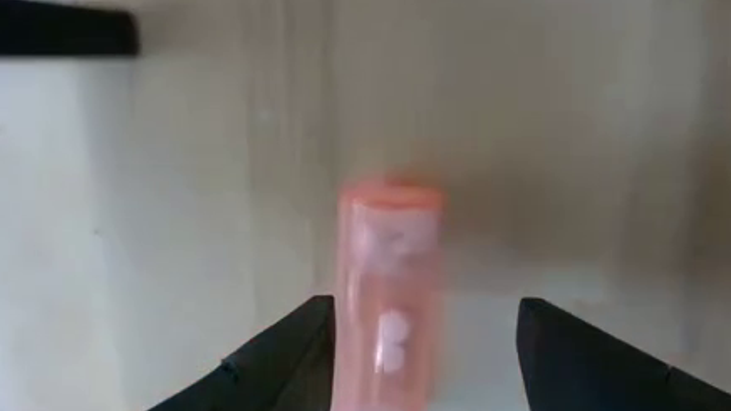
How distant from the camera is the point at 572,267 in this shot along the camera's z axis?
12.4 cm

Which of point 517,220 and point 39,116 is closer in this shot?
point 517,220

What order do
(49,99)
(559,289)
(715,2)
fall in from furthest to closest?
(49,99), (559,289), (715,2)

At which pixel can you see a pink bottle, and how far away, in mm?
[388,321], 126 mm

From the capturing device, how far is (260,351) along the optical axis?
0.255 feet

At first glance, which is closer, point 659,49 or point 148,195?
point 659,49

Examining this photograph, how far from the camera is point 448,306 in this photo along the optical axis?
134mm

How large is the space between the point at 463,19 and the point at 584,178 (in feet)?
0.14

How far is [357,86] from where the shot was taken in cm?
12.6

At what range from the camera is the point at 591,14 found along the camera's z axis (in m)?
0.11

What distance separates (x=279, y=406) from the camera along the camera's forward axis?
6.4 cm

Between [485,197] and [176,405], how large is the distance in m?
0.08

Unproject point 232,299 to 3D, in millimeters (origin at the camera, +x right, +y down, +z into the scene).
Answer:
(-36, 26, 149)

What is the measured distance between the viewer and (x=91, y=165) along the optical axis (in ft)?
0.49

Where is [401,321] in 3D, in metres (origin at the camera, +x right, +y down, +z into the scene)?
(0.009, 0.027, 0.126)

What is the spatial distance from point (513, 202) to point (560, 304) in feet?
0.09

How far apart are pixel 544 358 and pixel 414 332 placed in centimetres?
4.2

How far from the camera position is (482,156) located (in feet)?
0.40
